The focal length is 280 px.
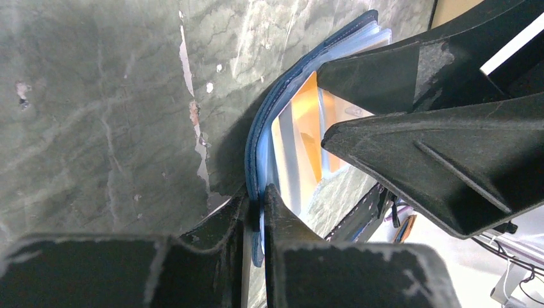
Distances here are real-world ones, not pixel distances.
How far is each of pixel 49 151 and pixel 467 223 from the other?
164 millimetres

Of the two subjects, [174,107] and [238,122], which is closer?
[174,107]

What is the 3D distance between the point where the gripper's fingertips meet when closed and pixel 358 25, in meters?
0.120

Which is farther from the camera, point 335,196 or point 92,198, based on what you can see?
point 335,196

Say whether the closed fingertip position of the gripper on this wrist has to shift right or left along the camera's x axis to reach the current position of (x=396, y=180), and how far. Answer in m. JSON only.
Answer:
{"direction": "right", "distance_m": 0.063}

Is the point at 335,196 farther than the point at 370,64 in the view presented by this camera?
Yes

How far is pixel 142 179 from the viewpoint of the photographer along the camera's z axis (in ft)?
0.348

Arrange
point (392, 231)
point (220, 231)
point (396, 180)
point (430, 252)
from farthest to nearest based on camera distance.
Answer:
point (392, 231) > point (396, 180) > point (220, 231) > point (430, 252)

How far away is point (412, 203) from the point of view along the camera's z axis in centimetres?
12.6

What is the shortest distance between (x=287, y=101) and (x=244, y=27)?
41mm

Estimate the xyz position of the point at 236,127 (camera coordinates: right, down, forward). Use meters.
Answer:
(-0.017, -0.014, 0.134)

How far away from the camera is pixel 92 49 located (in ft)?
0.257

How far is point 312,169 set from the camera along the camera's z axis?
0.592 feet

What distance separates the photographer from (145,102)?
0.096 m

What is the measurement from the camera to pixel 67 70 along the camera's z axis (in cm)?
7.6

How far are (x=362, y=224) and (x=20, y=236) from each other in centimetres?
37.2

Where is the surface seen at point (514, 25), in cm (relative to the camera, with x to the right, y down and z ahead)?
(11.6, -6.2, 13.1)

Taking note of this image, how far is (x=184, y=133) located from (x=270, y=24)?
63mm

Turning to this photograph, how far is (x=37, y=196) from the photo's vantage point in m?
0.082

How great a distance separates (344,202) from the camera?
29.8 cm

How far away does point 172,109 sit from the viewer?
10.5 centimetres

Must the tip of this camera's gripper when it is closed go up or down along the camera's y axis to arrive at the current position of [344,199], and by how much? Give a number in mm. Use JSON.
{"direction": "down", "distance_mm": 29}

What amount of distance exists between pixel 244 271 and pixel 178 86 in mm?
70

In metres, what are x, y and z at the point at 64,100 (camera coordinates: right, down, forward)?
(-0.059, -0.016, 0.078)

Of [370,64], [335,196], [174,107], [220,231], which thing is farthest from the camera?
[335,196]

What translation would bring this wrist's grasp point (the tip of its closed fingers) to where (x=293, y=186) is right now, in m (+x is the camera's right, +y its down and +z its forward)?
(0.019, 0.001, 0.017)

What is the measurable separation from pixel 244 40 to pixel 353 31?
0.291ft
